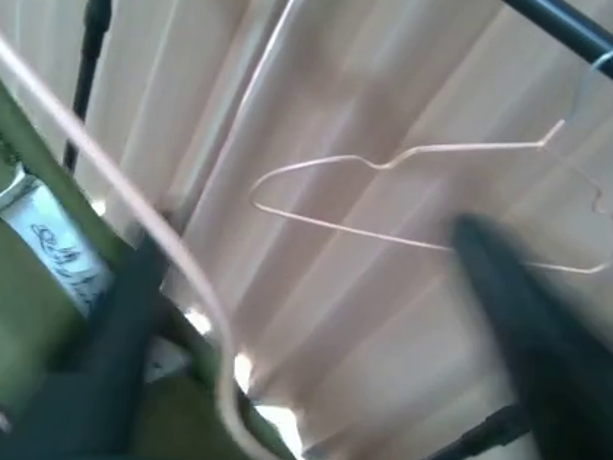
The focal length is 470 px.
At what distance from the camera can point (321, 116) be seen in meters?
0.687

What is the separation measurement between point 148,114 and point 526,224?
0.653 meters

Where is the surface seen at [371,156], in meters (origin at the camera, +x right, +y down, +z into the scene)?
(0.090, -0.102, 0.678)

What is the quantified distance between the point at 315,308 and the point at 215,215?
10.15 inches

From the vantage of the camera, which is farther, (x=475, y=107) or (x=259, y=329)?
(x=259, y=329)

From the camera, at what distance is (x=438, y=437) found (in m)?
0.852

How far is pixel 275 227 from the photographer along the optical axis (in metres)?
0.832

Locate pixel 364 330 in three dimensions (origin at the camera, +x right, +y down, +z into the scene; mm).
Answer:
(99, 175, 832)

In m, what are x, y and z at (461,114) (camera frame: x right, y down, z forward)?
(0.187, -0.139, 0.591)

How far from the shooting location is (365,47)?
60.7 centimetres

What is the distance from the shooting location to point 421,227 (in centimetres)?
68.8

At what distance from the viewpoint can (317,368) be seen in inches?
36.96

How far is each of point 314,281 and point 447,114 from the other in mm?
369

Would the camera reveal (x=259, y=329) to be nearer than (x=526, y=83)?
No

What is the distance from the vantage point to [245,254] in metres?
0.905

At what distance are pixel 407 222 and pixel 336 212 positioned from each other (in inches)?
4.53

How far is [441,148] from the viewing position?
610 millimetres

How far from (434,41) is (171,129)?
19.13 inches

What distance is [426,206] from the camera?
670mm

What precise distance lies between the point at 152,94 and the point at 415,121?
473mm

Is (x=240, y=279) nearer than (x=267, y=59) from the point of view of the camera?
No
